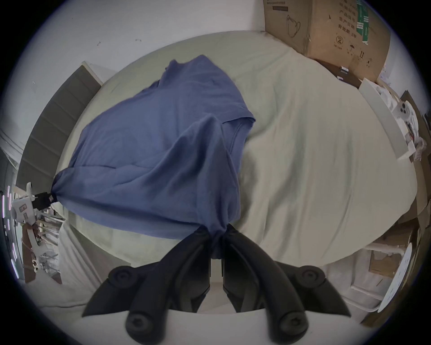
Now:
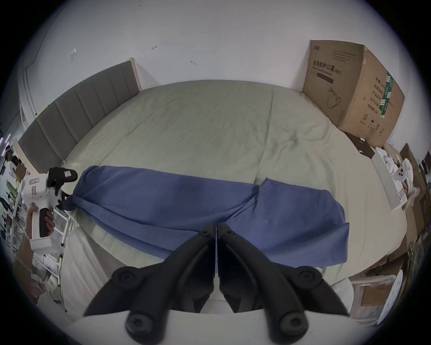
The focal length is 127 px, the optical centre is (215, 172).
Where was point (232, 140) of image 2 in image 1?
[143, 103]
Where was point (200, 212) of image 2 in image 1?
[103, 182]
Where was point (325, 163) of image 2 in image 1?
[262, 90]
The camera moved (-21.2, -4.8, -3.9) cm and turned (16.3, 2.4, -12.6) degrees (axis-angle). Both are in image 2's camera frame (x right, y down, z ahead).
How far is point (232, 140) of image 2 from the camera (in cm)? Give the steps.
Match in image 1: (143, 103)
Lens distortion: too large to triangulate
Estimated depth ≈ 34.2 cm
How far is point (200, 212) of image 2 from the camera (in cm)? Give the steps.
Match in image 1: (103, 182)
Lens distortion: too large to triangulate
Estimated depth ≈ 21.5 cm
